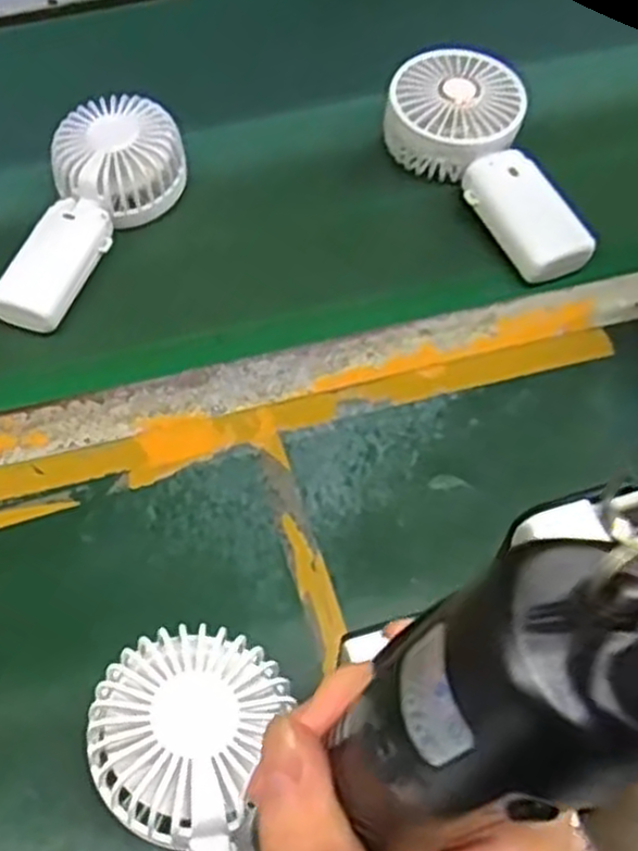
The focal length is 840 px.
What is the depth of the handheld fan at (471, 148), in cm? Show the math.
Edge pixels: (395, 70), (594, 254)
Real size ≈ 17.6 cm
Apparent size = √((594 - 395)² + (254 - 70)²) = 271 px
Distance from the camera = focal length · real size / apparent size = 840 · 17.6 / 271 = 54.6 cm
